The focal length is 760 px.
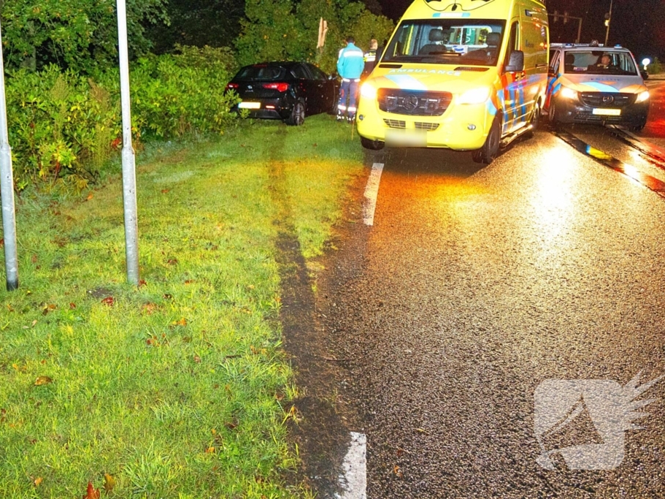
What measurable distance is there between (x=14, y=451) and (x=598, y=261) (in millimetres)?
5219

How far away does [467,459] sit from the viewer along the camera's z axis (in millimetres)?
3743

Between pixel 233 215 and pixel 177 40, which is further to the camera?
pixel 177 40

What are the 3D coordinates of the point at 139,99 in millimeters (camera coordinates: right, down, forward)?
(-3113, -2408, 12153)

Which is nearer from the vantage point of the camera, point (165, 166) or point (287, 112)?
point (165, 166)

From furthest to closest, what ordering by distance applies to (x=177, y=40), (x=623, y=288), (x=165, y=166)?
1. (x=177, y=40)
2. (x=165, y=166)
3. (x=623, y=288)

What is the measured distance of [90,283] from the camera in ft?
19.4

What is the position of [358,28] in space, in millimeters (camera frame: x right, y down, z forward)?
(1064, -8927, 30632)

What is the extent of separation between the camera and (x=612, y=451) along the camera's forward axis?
3.86 metres

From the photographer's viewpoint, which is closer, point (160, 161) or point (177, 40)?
point (160, 161)

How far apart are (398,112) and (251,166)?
2302mm

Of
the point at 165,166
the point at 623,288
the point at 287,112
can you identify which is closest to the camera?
the point at 623,288

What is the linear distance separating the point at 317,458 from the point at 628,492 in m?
1.46

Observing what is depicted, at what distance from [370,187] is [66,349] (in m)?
5.88

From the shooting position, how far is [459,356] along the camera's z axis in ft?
16.0

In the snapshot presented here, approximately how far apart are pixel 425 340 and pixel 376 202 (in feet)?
13.9

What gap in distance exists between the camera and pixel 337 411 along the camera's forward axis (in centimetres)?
419

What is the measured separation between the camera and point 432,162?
12174 millimetres

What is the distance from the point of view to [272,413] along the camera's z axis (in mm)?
4022

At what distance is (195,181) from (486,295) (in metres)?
5.10

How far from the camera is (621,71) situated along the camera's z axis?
16.6 m

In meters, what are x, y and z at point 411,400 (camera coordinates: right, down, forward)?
(0.45, 0.86, 4.31)

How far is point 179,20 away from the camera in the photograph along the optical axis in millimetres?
27263
